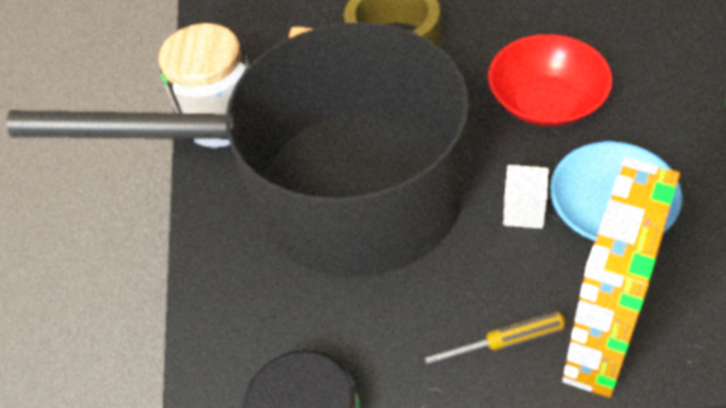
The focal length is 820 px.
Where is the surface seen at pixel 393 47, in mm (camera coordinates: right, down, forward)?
(28, -142, 746)

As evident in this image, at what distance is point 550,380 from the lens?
638 millimetres

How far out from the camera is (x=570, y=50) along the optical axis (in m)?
0.817

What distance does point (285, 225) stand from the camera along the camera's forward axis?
677mm

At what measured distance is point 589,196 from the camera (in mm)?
733

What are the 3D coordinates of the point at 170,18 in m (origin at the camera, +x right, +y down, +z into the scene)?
(-0.465, -0.451, 2.037)

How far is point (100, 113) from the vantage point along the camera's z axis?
2.216 feet

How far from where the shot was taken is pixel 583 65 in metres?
0.811

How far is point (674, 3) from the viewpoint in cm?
87.8

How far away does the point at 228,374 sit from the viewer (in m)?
0.673

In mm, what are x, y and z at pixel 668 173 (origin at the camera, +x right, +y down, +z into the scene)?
(203, -20, 534)

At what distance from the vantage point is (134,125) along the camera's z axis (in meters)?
0.674
